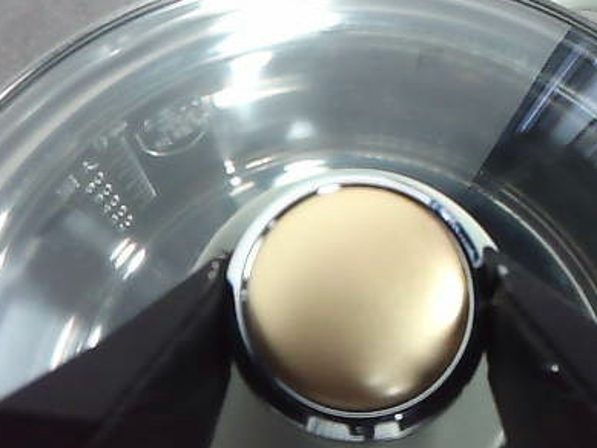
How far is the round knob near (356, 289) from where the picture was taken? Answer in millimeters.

Around 109 mm.

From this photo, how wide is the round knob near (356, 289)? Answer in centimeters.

Best guess: 3.5 cm.

